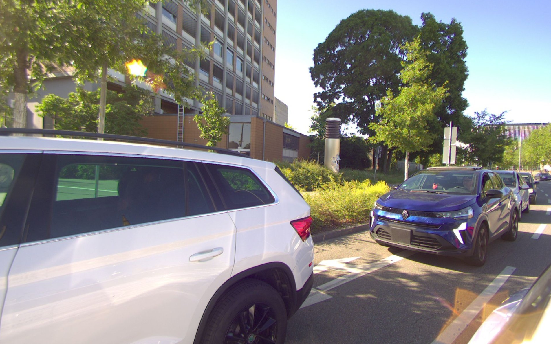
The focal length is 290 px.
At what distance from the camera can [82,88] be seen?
4.55 meters

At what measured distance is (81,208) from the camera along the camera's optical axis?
2.60 m

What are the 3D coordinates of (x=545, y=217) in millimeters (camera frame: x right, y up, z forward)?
(8977, -1444, 9705)

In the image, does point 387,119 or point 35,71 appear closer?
point 35,71

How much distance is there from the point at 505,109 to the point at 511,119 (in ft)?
3.38

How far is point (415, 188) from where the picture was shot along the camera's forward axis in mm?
5653

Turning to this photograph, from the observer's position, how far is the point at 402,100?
36.2 feet

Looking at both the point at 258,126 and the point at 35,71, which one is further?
the point at 258,126

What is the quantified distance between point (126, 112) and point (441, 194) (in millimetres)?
21809

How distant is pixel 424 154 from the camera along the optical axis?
35.6 m

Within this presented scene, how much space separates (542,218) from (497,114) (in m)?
23.5

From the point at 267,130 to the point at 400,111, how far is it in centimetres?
1538

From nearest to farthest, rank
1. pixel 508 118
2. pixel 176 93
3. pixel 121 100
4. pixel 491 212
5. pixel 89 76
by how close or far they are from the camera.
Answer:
1. pixel 89 76
2. pixel 176 93
3. pixel 491 212
4. pixel 121 100
5. pixel 508 118

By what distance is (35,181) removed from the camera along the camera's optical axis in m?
1.28

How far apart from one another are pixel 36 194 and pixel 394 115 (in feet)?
37.5

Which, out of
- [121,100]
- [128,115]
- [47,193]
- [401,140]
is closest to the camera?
[47,193]

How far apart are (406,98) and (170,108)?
2847cm

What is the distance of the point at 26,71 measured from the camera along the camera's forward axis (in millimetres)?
3594

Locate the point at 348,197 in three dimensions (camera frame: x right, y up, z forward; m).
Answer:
(2.03, -0.67, 8.00)

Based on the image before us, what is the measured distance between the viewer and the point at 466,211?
459 cm

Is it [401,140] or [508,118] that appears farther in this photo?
[508,118]

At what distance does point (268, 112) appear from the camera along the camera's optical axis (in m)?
58.9

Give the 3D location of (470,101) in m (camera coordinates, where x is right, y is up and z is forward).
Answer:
(20.04, 6.96, 29.74)
